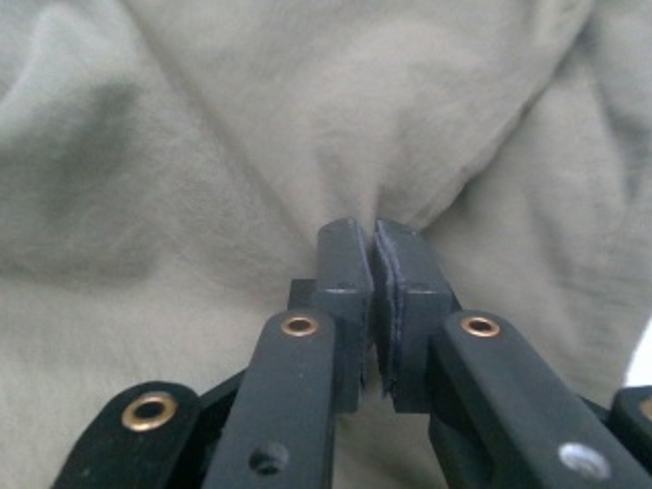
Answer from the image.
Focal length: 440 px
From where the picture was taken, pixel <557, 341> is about 13.1 centimetres away.
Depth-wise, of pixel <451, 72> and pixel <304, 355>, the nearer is pixel <304, 355>.
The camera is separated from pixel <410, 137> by 14.8 centimetres.
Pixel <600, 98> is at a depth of 16.2 centimetres.
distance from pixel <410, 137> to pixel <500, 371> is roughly 10.1 centimetres
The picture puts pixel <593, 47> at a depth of 16.8 centimetres.
